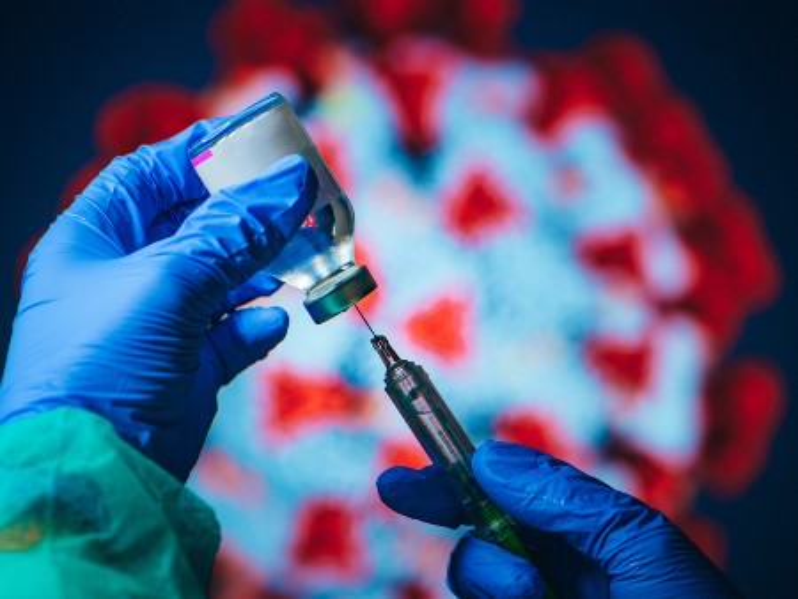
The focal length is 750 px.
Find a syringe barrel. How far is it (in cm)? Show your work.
Pixel: (447, 451)
Endpoints: (396, 362), (527, 559)
Apparent size = sqrt((527 - 396)**2 + (559 - 362)**2) = 237 px
True size ~ 6.7 cm
Distance = focal length * true size / apparent size = 750 * 6.7 / 237 = 21.2 cm
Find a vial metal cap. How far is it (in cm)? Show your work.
Pixel: (339, 293)
Endpoints: (307, 311), (369, 273)
Apparent size = sqrt((369 - 307)**2 + (311 - 273)**2) = 73 px
True size ~ 1.9 cm
Distance = focal length * true size / apparent size = 750 * 1.9 / 73 = 19.5 cm
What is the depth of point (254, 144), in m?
0.196
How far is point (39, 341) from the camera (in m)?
0.186
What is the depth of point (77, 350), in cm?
18.0
